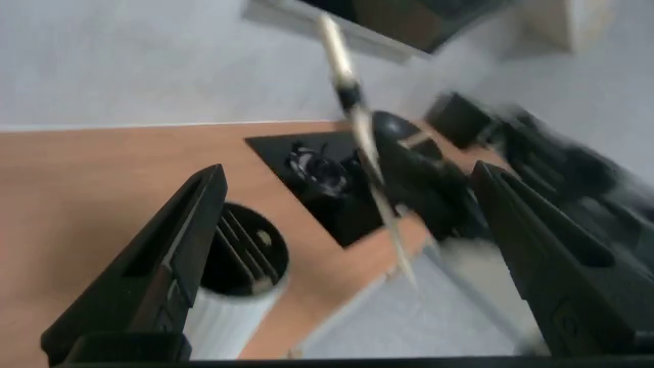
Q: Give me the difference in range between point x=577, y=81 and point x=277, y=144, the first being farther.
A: Around 0.77 m deeper.
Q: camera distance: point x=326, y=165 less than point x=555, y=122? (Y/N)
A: Y
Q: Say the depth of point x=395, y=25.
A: Estimated at 0.86 m.
